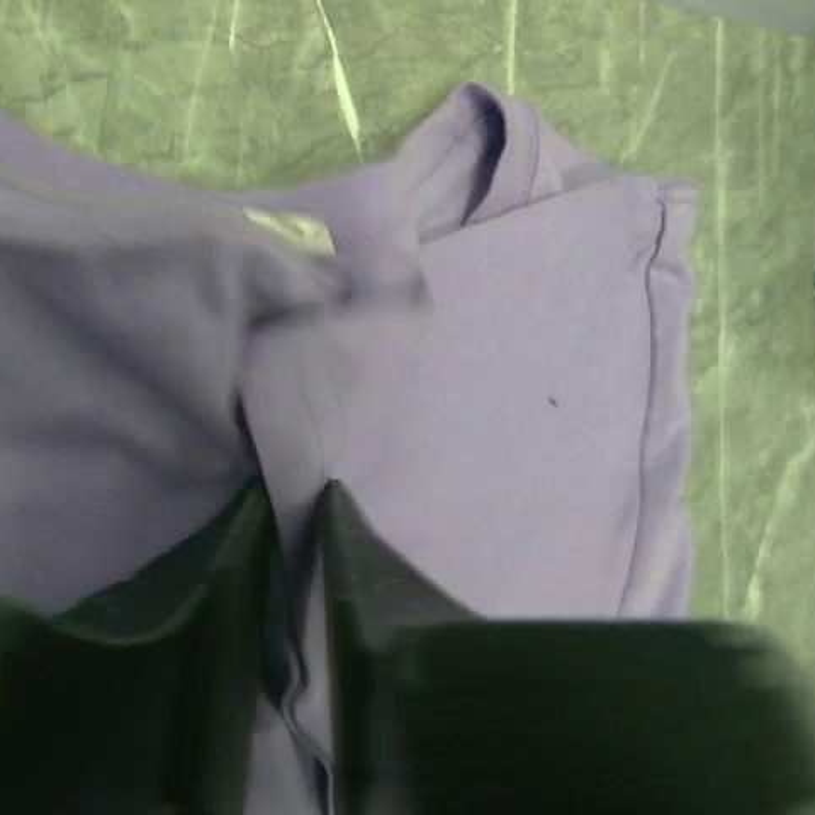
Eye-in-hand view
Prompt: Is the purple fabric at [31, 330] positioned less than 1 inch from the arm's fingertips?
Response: nope

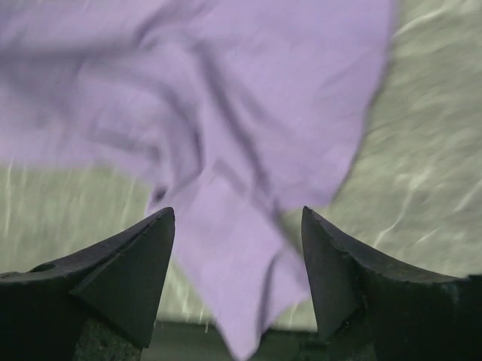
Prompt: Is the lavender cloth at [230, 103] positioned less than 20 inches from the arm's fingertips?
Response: yep

